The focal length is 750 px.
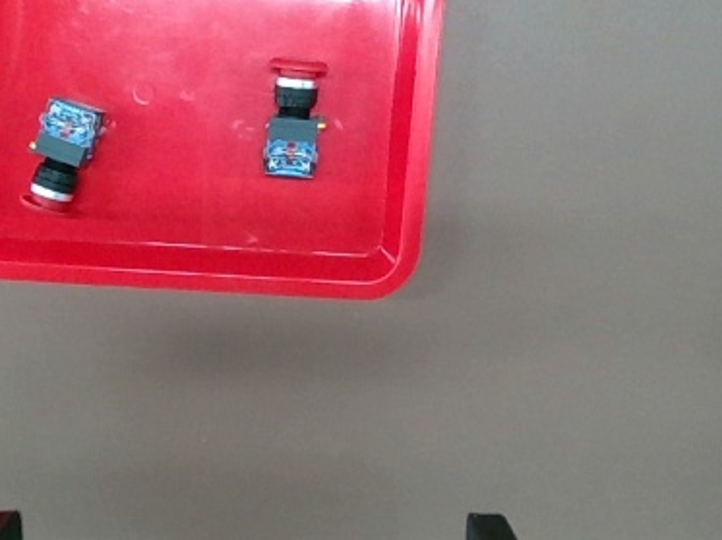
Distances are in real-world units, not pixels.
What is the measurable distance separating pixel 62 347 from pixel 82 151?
0.156 meters

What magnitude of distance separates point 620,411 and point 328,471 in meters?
0.231

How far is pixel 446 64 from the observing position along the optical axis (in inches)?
20.54

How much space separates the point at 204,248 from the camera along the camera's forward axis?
1.761 feet

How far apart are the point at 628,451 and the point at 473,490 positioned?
12.5 centimetres

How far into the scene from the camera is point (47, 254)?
514mm

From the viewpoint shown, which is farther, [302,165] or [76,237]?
[76,237]

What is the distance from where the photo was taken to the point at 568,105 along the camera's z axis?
53.7 cm

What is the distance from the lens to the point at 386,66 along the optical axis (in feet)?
1.695

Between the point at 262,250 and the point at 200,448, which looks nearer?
the point at 262,250

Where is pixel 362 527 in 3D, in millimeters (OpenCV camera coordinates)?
(0, 206, 608)

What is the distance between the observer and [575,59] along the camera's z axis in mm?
530

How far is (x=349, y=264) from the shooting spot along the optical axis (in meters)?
0.543

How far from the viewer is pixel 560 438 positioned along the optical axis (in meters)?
0.603

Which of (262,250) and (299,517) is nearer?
(262,250)

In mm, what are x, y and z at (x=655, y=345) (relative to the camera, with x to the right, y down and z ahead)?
(221, 57, 590)

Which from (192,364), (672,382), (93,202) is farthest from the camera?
(672,382)

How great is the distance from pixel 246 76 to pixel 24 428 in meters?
0.318

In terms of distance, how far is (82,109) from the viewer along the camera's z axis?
48.1cm

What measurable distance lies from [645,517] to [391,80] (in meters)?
0.404

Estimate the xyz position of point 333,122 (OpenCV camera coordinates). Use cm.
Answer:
(-2.0, -10.3, 52.3)

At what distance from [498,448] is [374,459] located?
9.7 centimetres

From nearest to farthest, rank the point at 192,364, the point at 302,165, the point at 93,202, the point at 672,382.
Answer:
1. the point at 302,165
2. the point at 93,202
3. the point at 192,364
4. the point at 672,382
